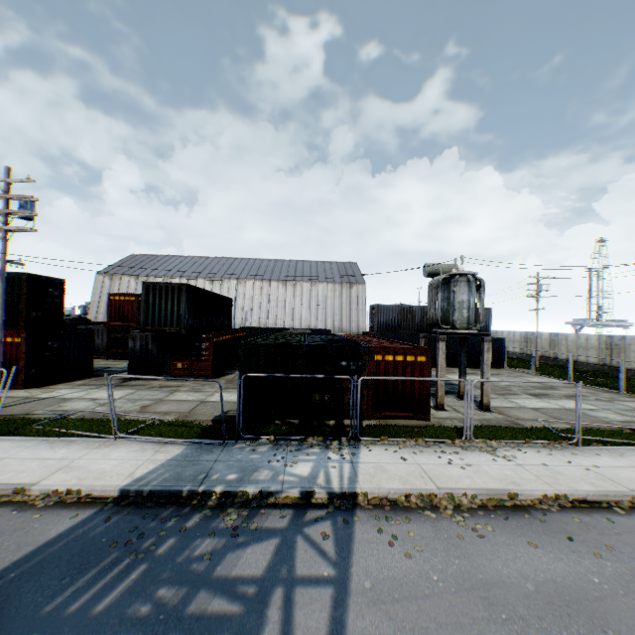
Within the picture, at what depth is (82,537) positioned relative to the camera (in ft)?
19.2

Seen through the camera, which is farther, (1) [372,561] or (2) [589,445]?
(2) [589,445]

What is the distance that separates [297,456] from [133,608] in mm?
4968

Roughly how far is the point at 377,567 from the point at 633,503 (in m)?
6.89

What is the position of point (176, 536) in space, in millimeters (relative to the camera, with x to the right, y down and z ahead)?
(-2658, 4113, 5969)

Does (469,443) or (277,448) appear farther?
(469,443)

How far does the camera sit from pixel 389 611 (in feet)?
14.9

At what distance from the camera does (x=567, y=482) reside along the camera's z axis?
8125 millimetres

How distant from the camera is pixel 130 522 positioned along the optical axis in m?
6.33

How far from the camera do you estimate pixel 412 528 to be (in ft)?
21.1

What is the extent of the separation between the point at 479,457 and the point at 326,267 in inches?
2266

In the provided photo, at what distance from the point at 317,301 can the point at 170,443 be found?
47431 millimetres

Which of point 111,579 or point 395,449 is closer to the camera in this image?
point 111,579

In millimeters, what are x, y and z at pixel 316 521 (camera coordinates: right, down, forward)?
(-31, 4204, 6547)

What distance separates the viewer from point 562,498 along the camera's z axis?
299 inches

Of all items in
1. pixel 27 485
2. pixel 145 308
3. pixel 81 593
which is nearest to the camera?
pixel 81 593

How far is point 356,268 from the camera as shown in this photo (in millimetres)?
65438

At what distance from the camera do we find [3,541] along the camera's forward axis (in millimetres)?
5699

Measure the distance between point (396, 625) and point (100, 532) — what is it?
215 inches

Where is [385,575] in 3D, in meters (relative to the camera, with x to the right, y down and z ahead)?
(1.11, 4.22, 5.18)

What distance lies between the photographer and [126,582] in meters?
4.89

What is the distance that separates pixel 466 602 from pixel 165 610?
14.3ft

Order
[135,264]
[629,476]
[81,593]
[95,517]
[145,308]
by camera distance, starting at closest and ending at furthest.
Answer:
[81,593] → [95,517] → [629,476] → [145,308] → [135,264]
